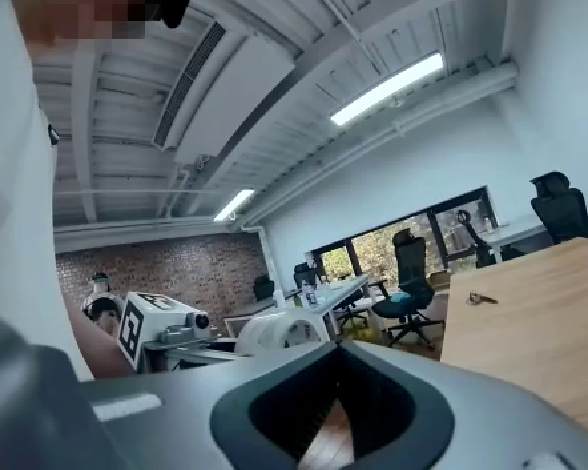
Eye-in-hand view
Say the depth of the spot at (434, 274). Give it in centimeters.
Approximately 241.5cm
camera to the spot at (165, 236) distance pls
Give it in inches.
Approximately 143.2in
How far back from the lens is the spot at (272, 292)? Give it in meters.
Approximately 3.961m
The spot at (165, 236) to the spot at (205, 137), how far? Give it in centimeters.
Approximately 245.1cm
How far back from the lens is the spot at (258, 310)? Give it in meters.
Approximately 2.423m
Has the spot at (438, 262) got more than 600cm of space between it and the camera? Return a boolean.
False
